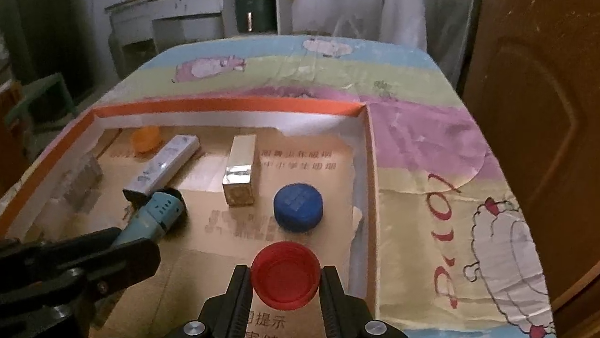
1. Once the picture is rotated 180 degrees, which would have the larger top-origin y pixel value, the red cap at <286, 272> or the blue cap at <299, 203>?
The blue cap
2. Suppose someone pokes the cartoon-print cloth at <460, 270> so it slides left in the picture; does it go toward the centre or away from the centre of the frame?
Toward the centre
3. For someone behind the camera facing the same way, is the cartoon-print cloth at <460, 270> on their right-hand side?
Yes
